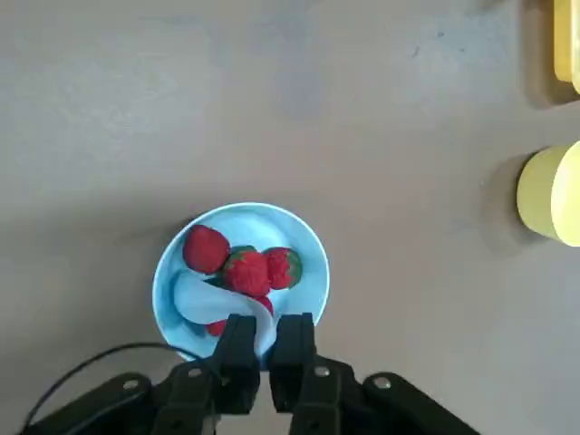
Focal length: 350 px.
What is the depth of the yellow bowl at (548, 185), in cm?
38.6
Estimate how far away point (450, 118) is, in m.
0.345
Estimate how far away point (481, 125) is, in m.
0.364
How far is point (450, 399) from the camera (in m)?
0.410
